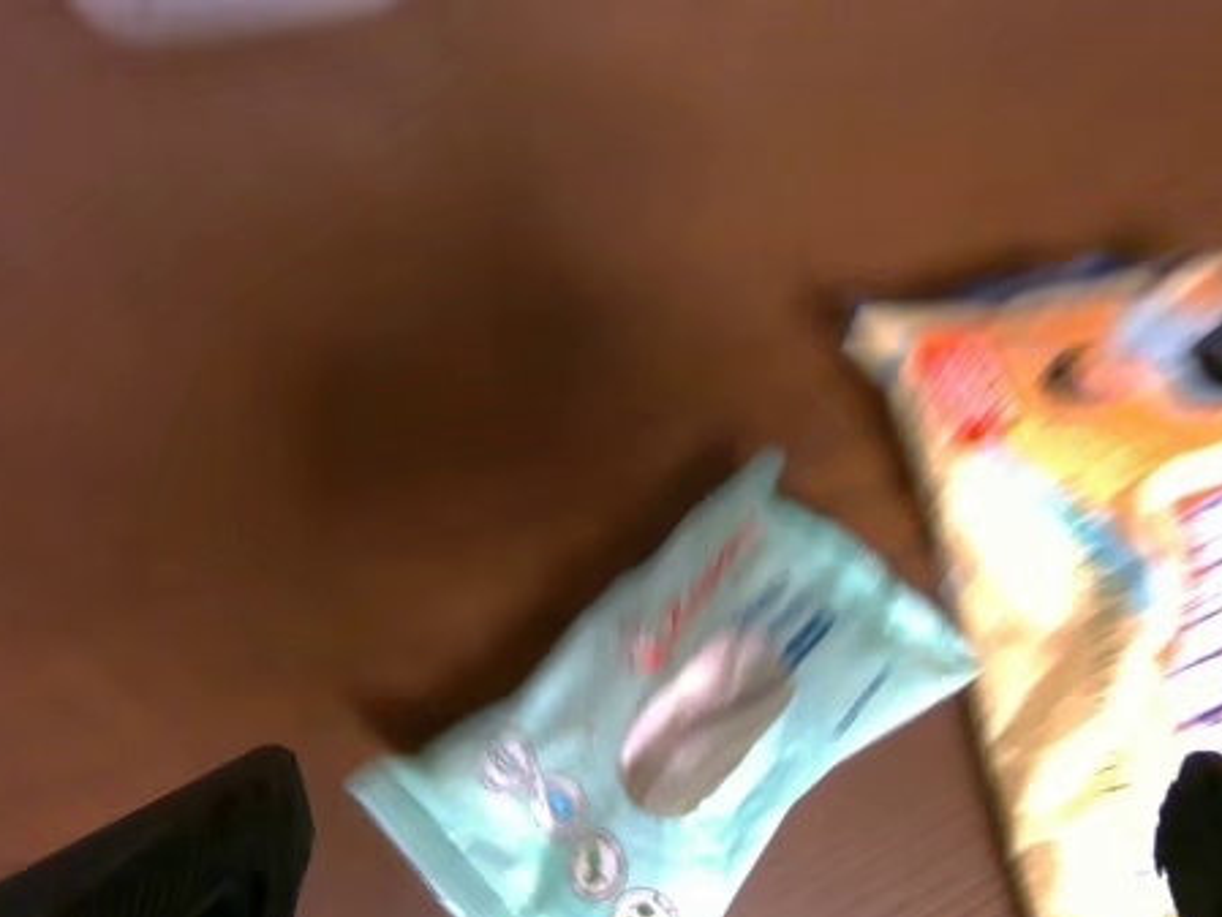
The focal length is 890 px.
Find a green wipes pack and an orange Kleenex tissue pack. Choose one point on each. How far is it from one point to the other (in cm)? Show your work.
Green wipes pack: at (581, 814), depth ≈ 17.3 cm
Orange Kleenex tissue pack: at (1133, 439), depth ≈ 19.5 cm
Difference in the image plane ≈ 14.0 cm
Depth difference = 19.5 - 17.3 = 2.2 cm
Straight-line distance = sqrt(difference in the image plane^2 + depth difference^2) = sqrt(14.0^2 + 2.2^2) = 14.2 cm
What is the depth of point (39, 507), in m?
0.193
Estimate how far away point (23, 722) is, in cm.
18.5
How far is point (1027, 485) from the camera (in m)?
0.206
